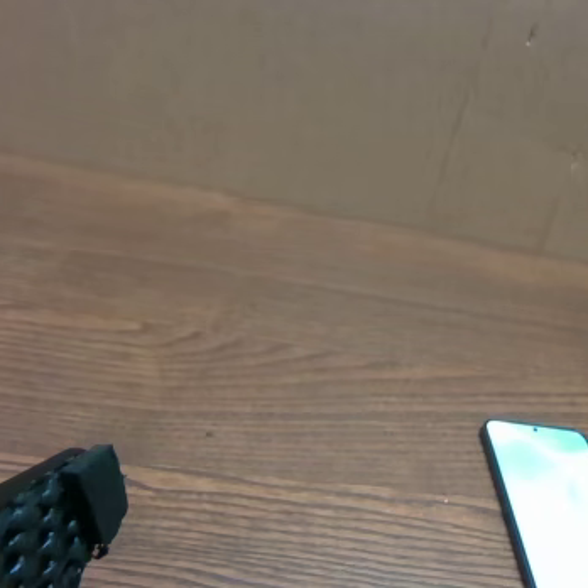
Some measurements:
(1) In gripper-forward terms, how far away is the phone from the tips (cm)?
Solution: around 13.9cm
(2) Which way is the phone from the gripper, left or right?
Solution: right
